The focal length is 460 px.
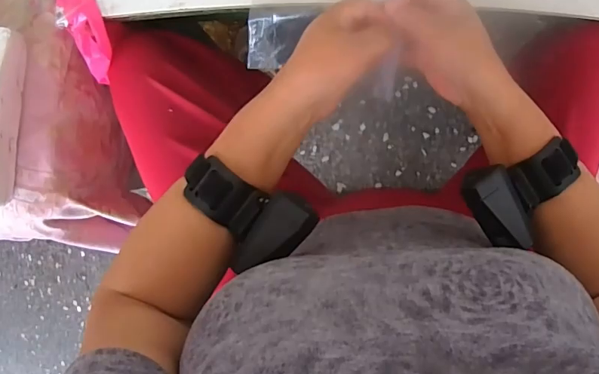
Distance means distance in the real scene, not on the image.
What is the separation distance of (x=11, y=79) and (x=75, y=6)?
0.126 metres

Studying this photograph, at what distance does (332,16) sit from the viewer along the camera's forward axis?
0.321m

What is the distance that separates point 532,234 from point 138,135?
392 millimetres

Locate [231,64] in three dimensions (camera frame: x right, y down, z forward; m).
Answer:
(-0.086, -0.149, 0.552)

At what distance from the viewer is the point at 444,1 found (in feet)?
1.029

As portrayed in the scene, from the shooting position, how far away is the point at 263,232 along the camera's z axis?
316mm

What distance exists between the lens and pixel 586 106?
0.399 metres

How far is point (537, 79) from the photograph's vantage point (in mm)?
394

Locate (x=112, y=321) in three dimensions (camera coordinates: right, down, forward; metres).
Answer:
(-0.129, 0.093, 0.289)

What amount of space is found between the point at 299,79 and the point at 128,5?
0.241m

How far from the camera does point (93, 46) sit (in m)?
0.444

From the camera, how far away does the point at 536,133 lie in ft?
0.995

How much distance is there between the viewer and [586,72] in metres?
0.390

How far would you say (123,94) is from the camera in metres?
0.469

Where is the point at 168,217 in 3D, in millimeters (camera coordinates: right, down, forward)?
(-92, 22, 314)

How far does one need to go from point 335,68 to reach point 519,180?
0.158 metres
